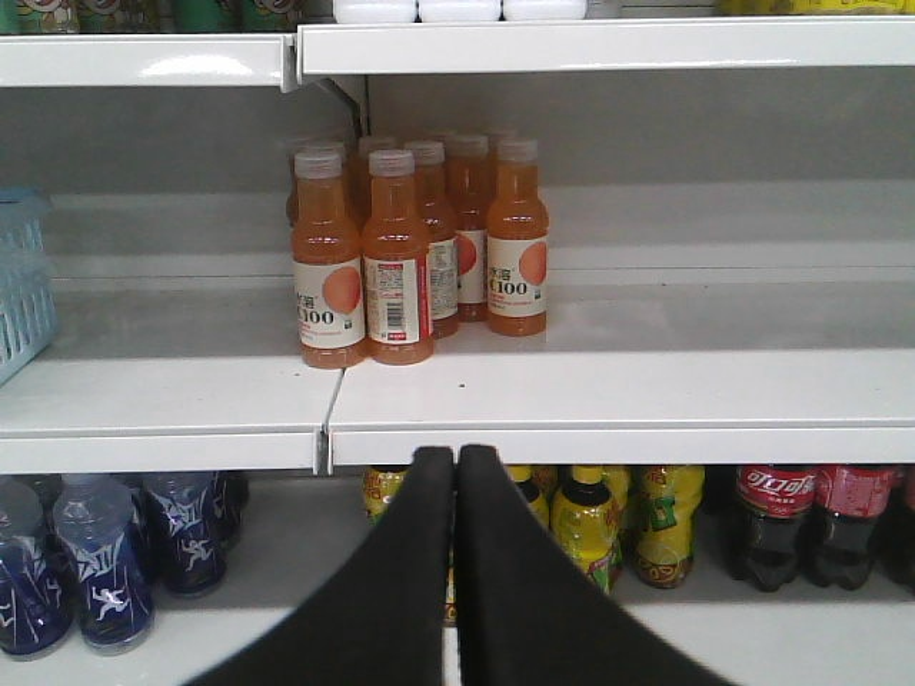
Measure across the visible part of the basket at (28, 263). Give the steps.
Physical span ≈ 16.3 cm
Edges: (28, 190), (28, 360)
Span in pixels = 360 − 190 = 170 px
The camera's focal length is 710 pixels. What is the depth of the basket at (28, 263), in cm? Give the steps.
Distance = focal length × physical span / span in pixels = 710 × 16.3 / 170 = 68.1 cm
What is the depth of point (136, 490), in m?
0.739
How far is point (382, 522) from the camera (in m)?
0.089
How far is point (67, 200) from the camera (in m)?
0.850
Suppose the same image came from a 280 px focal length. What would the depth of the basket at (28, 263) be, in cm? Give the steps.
Distance = focal length × physical span / span in pixels = 280 × 16.3 / 170 = 26.8 cm
